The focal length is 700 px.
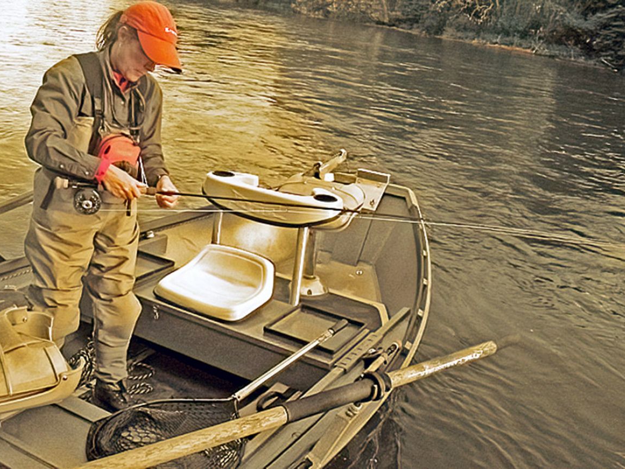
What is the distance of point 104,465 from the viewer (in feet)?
5.53

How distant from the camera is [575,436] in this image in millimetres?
3558

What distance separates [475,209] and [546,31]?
863 inches

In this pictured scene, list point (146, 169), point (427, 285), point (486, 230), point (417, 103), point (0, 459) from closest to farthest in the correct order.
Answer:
point (0, 459) < point (146, 169) < point (427, 285) < point (486, 230) < point (417, 103)

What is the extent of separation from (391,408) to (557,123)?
1120cm

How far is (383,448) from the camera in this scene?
3.18 m

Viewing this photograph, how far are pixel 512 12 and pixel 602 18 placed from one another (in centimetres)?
366

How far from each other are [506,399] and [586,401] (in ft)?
1.54

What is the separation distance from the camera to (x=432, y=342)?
424 cm

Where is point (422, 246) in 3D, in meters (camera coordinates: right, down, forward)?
(0.56, 0.06, 3.56)

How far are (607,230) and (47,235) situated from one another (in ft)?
22.3

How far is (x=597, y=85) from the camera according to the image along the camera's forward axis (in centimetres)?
1950

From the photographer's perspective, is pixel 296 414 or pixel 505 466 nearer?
pixel 296 414

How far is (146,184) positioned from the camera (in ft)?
7.31

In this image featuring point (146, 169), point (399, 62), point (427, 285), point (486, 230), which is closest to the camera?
point (146, 169)

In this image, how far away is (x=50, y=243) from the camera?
6.74 feet

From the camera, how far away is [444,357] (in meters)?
2.84

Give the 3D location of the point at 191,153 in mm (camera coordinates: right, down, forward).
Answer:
(-1508, -1012, 8752)

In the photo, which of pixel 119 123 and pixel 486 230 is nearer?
pixel 119 123

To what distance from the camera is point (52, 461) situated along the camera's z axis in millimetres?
1792

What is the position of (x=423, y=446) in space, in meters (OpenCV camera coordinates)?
(0.52, 1.00, 3.31)

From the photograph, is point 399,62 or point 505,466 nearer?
point 505,466

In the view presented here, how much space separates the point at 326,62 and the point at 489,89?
4.28 metres
